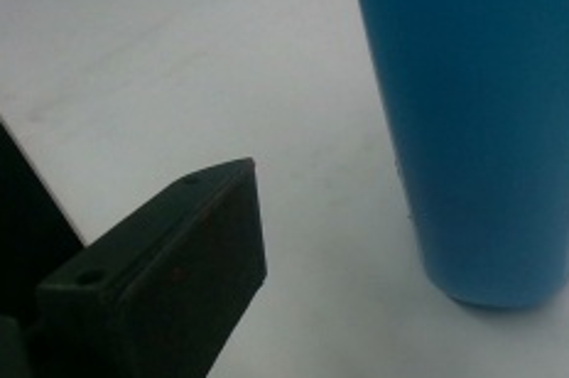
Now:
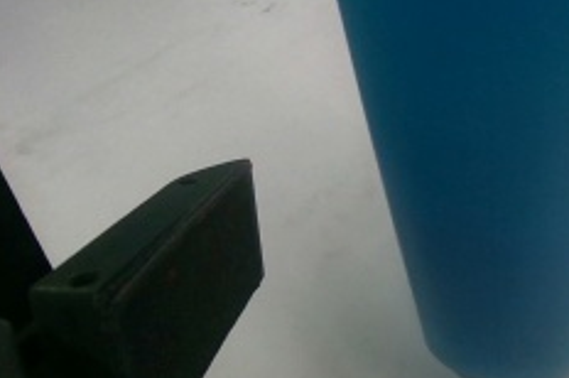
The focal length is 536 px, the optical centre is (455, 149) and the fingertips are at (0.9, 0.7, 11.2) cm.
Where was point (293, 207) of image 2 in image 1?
[296, 162]
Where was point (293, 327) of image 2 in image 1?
[302, 268]
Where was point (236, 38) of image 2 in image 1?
[233, 8]
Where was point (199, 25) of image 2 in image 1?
out of view
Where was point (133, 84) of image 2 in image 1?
[136, 54]
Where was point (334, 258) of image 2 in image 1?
[338, 206]
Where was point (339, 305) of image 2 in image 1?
[344, 247]
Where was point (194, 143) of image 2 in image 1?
[199, 108]
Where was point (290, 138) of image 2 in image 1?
[290, 102]
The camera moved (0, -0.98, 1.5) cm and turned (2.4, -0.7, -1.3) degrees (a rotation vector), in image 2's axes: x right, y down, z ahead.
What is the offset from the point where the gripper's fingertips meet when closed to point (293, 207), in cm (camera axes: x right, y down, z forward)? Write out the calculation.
Same point in image 1: (296, 162)
Lens distortion: small
Corrected for the turn = (296, 162) rotated by (-2.4, 0.7, 1.3) degrees = (302, 181)
Parallax in y = 181 − 207 = -26 px
Pixels from centre = 181 − 149 = 32 px
Depth = (focal length × move down − pixels from centre × move ahead) ÷ parallax = (536 × (-0.98) − 32 × 1.5) ÷ (-26) = (-525.28 − 48) ÷ (-26) = -573.28 ÷ (-26) = 22.0 cm
Right of the camera = (x − centre x) × depth ÷ focal length = (293 − 455) × 22.0 ÷ 536 = -6.6 cm
Down from the camera = (y − centre y) × depth ÷ focal length = (207 − 149) × 22.0 ÷ 536 = 2.4 cm
Offset = (right, down, depth) − fingertips = (-6.6, 2.4, 22.0) − (0.9, 0.7, 11.2) = (-7.5, 1.7, 10.8) cm
Between the fingers? no
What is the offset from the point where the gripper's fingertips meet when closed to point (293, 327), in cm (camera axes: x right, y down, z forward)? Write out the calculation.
Same point in image 1: (302, 268)
Lens distortion: small
Corrected for the turn = (302, 268) rotated by (-2.4, 0.7, 1.3) degrees = (305, 288)
Parallax in y = 288 − 327 = -39 px
Pixels from centre = 288 − 149 = 139 px
Depth = (focal length × move down − pixels from centre × move ahead) ÷ parallax = (536 × (-0.98) − 139 × 1.5) ÷ (-39) = (-525.28 − 208.5) ÷ (-39) = -733.78 ÷ (-39) = 18.8 cm
Right of the camera = (x − centre x) × depth ÷ focal length = (293 − 455) × 18.8 ÷ 536 = -5.7 cm
Down from the camera = (y − centre y) × depth ÷ focal length = (327 − 149) × 18.8 ÷ 536 = 6.2 cm
Offset = (right, down, depth) − fingertips = (-5.7, 6.2, 18.8) − (0.9, 0.7, 11.2) = (-6.6, 5.5, 7.6) cm
Between the fingers? no
